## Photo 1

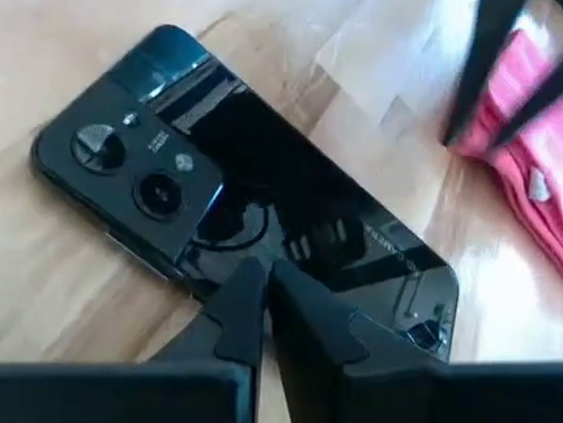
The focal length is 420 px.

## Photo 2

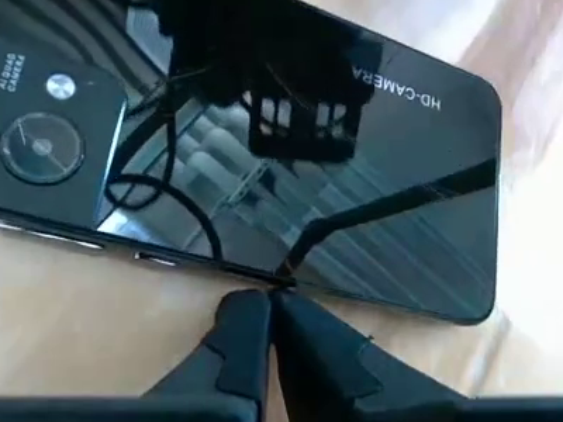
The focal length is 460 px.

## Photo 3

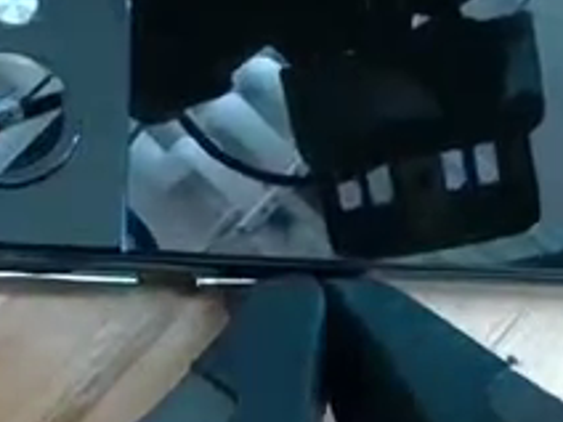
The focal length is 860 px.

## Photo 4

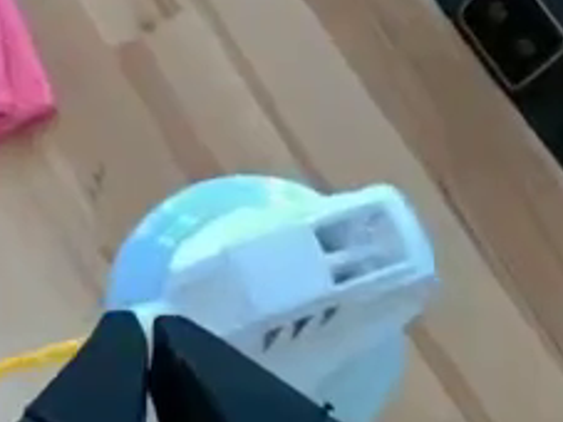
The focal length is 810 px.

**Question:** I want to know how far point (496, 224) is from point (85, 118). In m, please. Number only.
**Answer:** 0.180

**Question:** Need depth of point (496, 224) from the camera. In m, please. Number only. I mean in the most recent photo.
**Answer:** 0.364

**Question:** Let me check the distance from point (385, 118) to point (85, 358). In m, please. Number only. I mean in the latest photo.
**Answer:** 0.298

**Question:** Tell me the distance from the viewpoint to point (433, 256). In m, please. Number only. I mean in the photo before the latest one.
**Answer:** 0.113

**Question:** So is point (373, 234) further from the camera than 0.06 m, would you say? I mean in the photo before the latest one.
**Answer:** yes

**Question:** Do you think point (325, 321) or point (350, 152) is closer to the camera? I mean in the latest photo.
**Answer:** point (325, 321)

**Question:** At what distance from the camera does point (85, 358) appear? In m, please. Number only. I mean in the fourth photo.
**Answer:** 0.084

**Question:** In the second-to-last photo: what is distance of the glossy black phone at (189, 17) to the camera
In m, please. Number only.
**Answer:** 0.109

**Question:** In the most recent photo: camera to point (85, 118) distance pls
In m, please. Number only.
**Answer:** 0.350

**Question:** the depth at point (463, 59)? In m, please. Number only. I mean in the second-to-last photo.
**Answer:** 0.121

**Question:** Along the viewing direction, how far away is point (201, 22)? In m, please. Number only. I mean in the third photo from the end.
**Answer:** 0.106

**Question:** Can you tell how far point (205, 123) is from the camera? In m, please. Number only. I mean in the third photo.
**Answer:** 0.106

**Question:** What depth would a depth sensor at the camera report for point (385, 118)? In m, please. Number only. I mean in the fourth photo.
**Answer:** 0.370

